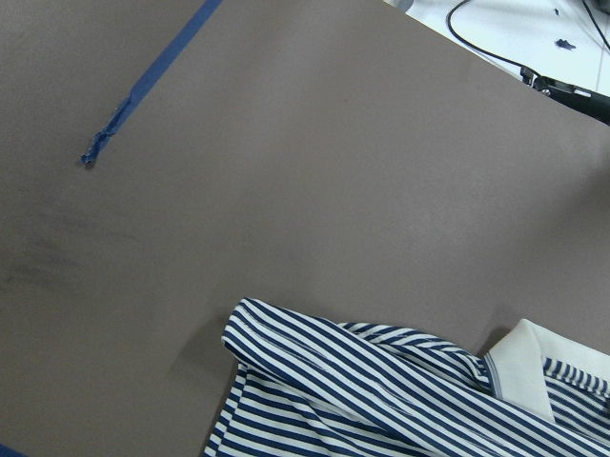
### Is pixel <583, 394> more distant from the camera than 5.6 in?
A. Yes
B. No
A.

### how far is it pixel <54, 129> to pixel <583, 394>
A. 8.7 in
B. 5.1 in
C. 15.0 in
C.

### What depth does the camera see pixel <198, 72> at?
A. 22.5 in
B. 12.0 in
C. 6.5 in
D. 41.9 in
B.

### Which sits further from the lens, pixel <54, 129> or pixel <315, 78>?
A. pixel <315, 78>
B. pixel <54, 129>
A.

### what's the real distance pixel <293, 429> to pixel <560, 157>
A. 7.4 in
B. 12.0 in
B.

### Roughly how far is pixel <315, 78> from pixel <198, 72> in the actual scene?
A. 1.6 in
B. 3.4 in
B.

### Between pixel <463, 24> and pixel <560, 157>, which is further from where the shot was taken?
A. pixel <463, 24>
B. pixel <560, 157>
A.

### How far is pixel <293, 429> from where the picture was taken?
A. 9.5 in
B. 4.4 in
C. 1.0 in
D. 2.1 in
A.

